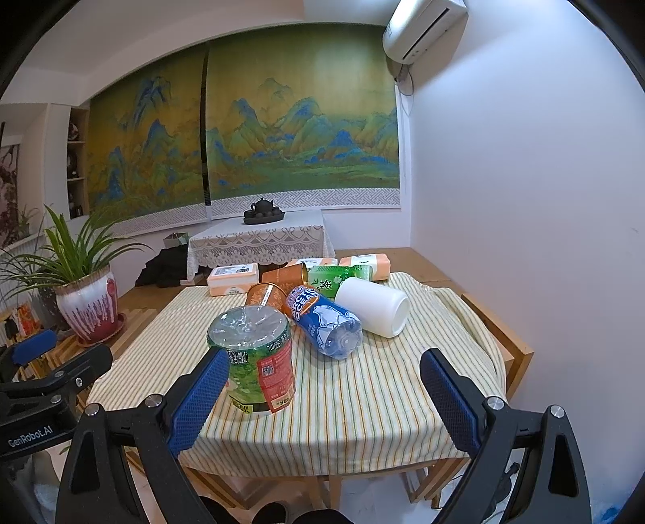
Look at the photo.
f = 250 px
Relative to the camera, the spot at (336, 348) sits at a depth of 0.31 meters.
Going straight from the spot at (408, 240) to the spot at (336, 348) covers 1.84 meters.
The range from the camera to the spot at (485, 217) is 0.94 meters.
